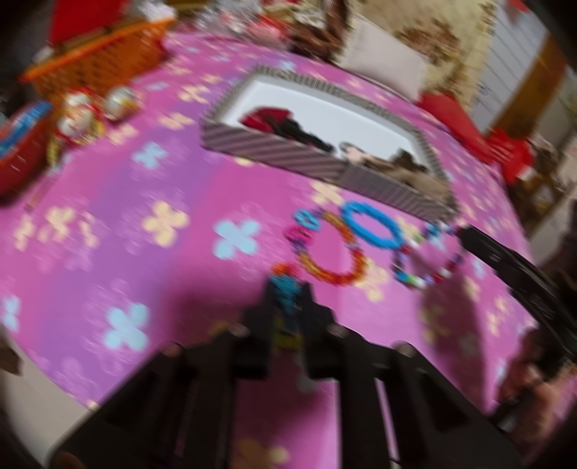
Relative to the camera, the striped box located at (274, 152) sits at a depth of 20.6 cm.
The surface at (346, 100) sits 33.7 cm from the camera.
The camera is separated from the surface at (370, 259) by 19.6 cm.
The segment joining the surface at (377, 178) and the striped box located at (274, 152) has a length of 10.7 cm.
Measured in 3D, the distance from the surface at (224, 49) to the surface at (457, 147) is 78.1 cm.
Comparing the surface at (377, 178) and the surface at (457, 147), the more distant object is the surface at (457, 147).
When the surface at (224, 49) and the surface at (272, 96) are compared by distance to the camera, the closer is the surface at (272, 96).
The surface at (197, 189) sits 18.5 cm from the camera.
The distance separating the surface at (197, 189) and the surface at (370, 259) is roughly 17.1 cm.
